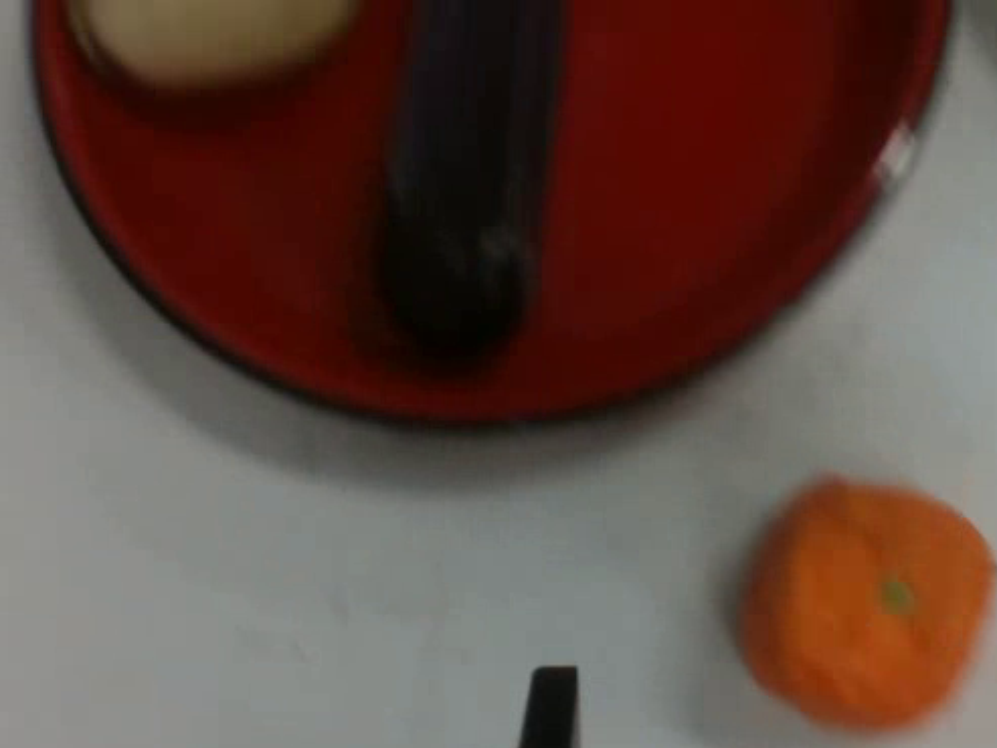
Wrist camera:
- Determine whether the orange is narrower than 10 cm.
- yes
- Which has more distance from the camera: the red plate or the orange?
- the red plate
- What is the depth value of the purple eggplant?
- 30.6 cm
